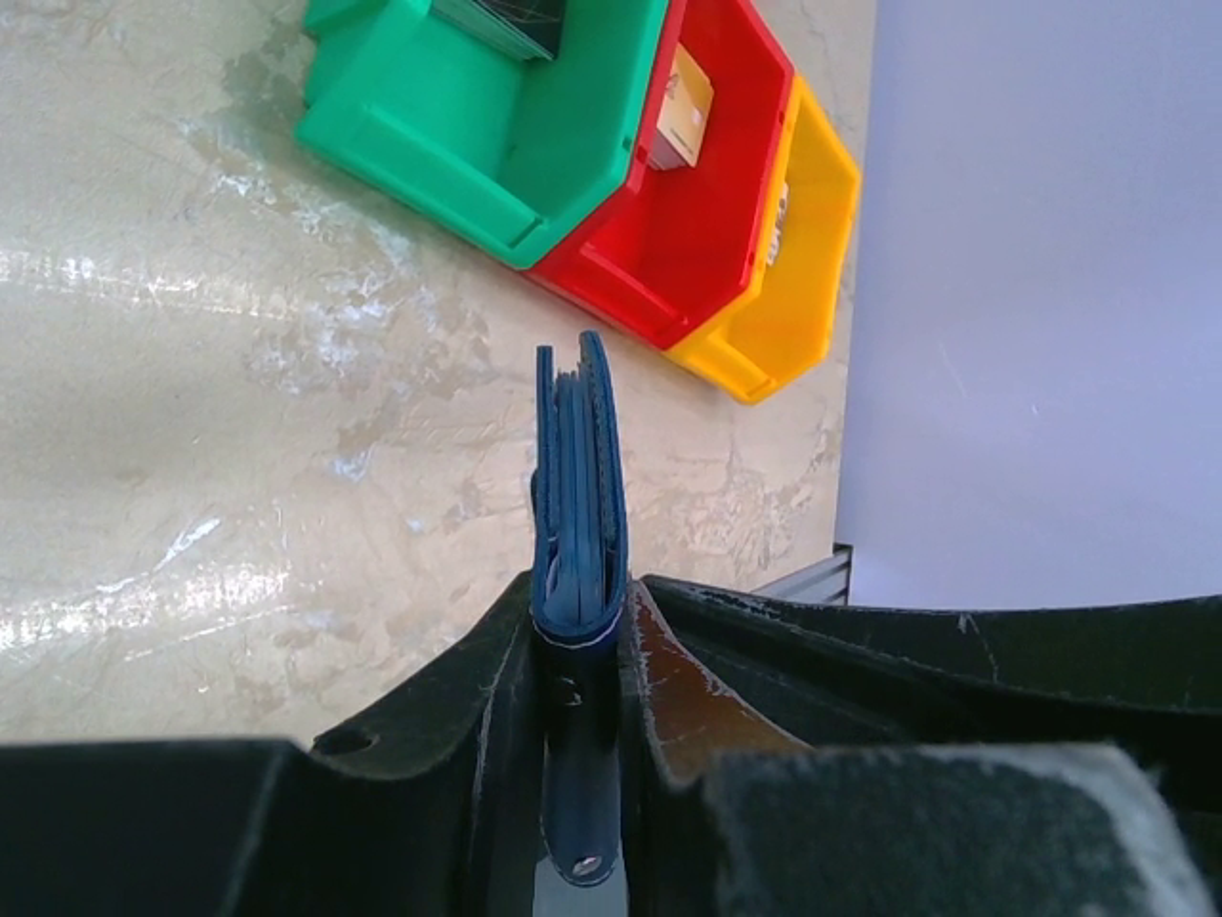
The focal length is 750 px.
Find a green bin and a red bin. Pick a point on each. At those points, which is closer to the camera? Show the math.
Green bin: at (506, 148), depth ~ 37.0 cm
Red bin: at (663, 256), depth ~ 45.6 cm
Depths: 37.0 < 45.6
Closer: green bin
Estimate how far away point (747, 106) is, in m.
0.444
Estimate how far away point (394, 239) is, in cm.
33.4
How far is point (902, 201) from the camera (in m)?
0.723
